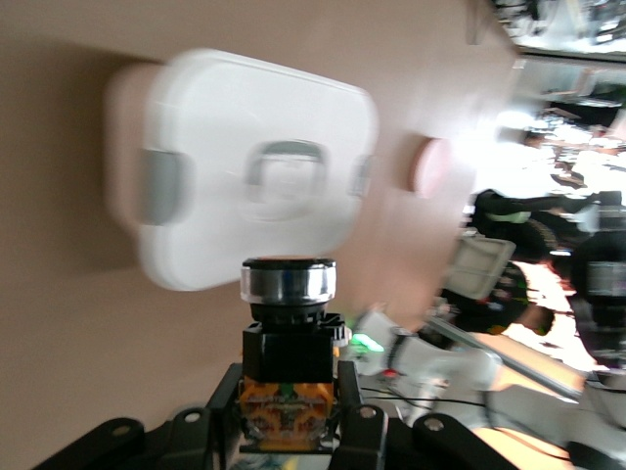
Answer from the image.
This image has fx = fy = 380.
How much distance lies between the white box at pixel (225, 147) and the spot at pixel (289, 352), point to point? Round it.

10 inches

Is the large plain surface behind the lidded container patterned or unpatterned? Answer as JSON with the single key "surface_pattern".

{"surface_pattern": "unpatterned"}

depth from camera for the spot at pixel (289, 352)
Round it.

5 inches

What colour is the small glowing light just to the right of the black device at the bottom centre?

The small glowing light is green.

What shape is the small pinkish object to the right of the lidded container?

Round, like a disc

Does the white box at pixel (225, 147) lie beyond 6 inches of the camera? (Y/N)

Y

